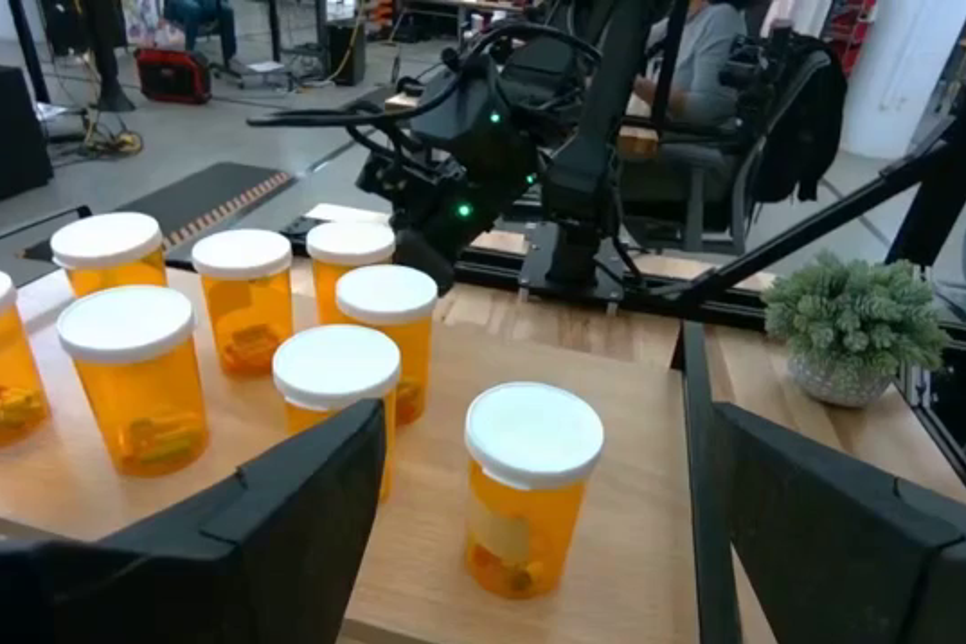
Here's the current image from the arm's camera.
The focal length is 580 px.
How wide does the hand have to open to take the white cap at (533, 430)?
44 mm
